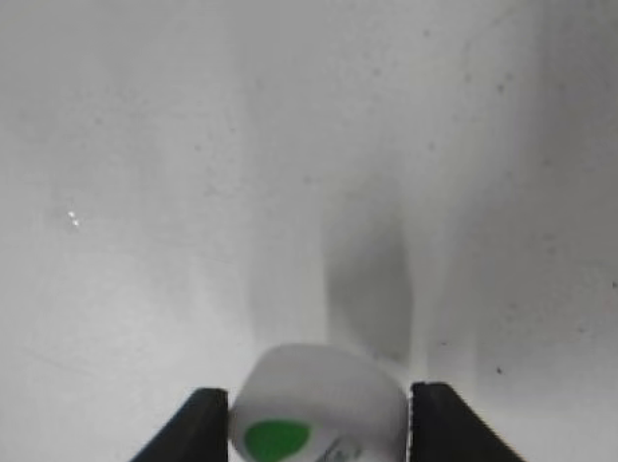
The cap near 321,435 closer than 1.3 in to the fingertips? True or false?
true
